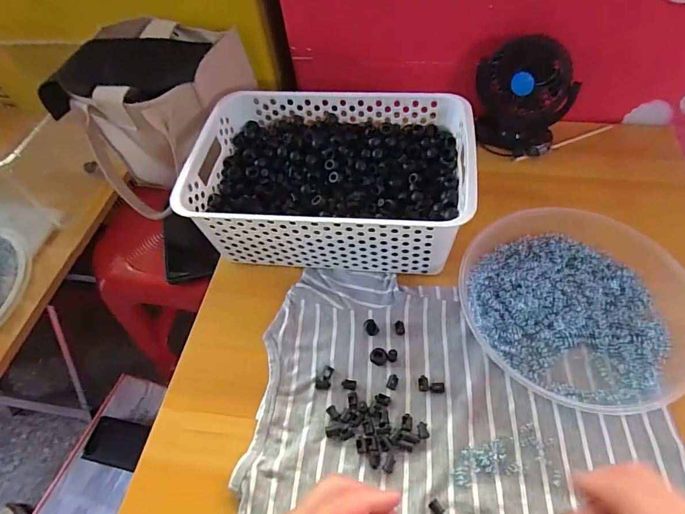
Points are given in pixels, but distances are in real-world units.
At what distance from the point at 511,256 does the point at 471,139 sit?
140mm

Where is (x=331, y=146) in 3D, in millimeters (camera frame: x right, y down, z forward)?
(-14, -138, 518)

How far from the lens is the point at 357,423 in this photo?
39.2cm

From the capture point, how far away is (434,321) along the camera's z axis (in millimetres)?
448

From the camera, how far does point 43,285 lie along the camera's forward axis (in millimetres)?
598

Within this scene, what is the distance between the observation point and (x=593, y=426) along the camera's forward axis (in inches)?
14.76

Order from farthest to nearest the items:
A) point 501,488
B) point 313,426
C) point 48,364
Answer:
point 48,364
point 313,426
point 501,488

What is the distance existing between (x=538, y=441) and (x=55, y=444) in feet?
3.479

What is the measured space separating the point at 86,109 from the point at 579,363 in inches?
25.67

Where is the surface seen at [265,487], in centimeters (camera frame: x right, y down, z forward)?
(-6.8, 20.5, 37.0)

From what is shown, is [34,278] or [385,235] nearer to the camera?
[385,235]

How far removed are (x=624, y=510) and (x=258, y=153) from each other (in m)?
0.484

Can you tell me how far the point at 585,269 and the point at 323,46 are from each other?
1.560 ft

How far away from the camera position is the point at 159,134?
1.793 ft

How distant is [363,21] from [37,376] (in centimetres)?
112.6

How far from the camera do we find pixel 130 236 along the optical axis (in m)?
0.704

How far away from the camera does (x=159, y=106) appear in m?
0.509

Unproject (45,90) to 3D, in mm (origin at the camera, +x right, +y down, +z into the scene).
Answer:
(-367, -207, 523)

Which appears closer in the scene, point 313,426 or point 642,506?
point 642,506

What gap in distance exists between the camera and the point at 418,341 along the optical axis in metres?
0.437

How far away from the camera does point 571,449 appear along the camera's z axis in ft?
1.202

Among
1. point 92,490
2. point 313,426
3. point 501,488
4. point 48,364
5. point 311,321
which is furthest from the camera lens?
point 48,364
